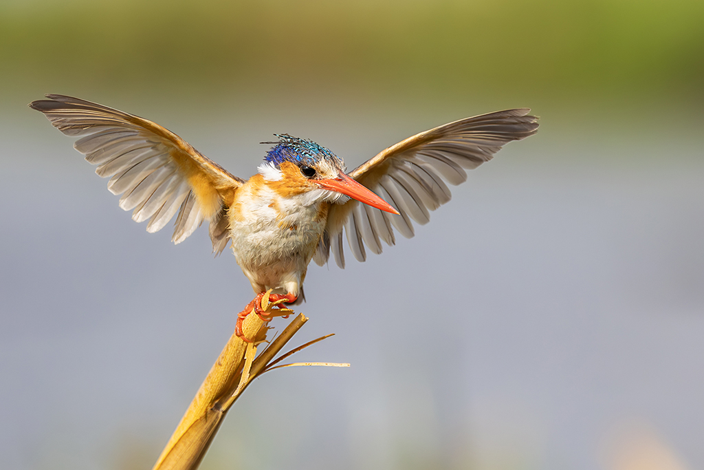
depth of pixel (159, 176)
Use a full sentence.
The camera's distance to pixel (159, 176) comes out to 292 mm.
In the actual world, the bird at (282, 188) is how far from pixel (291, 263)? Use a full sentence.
The 3D distance between the bird at (282, 188) and pixel (291, 263) comes to 23 mm.
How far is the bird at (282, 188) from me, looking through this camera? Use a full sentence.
The bird at (282, 188) appears at a camera distance of 282 mm.
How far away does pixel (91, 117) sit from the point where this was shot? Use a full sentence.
Relative to the camera, pixel (91, 117) sits at a depth of 267 mm.
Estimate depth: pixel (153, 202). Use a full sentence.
The distance from the camera to pixel (153, 202) is 296 mm.
